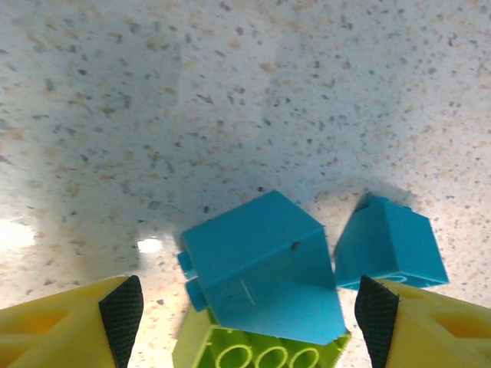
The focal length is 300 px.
- Which has less clearance from the photo's bottom edge, the tilted light blue lego near (261,264) or the lime green lego near (245,352)? Answer in JSON.
- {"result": "the lime green lego"}
- To drag a selection box from the center of the tilted light blue lego near (261,264) to the center of the lime green lego near (245,352) in top-origin pixel coordinates, would the y displacement be negative or positive? Answer in JSON.
- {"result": "positive"}
